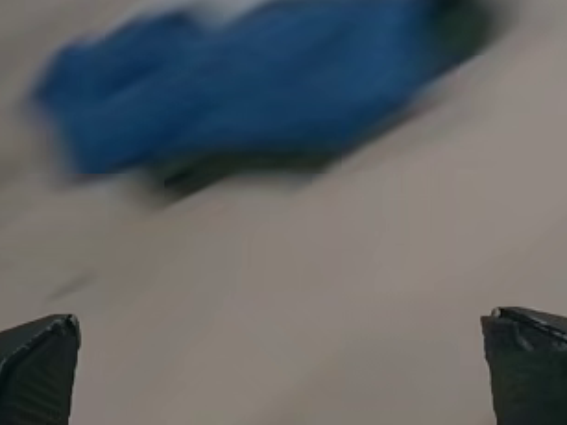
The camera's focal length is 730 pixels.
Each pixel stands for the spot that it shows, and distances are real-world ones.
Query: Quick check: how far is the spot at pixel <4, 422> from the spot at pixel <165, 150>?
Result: 21.0 cm
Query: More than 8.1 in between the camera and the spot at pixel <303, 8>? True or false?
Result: true
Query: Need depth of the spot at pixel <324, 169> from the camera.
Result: 26.8 cm
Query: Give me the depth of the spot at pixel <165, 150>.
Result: 27.3 cm
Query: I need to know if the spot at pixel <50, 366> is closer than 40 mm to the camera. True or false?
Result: false
